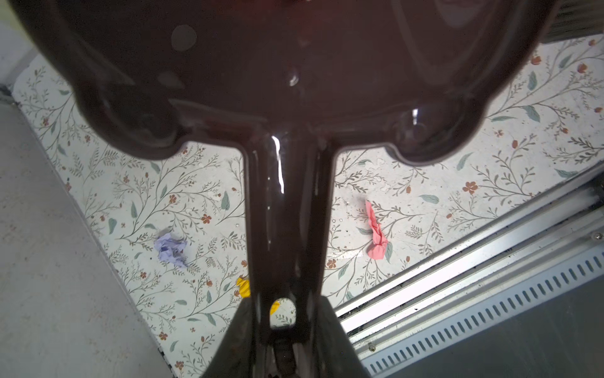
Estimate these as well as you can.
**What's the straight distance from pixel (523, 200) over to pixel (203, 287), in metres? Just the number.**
0.542

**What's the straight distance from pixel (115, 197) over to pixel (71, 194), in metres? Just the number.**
0.108

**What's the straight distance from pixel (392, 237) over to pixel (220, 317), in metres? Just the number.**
0.344

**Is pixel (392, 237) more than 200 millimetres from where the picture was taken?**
yes

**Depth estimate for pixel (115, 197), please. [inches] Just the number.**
16.8

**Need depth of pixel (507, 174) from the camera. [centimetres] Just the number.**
31.1

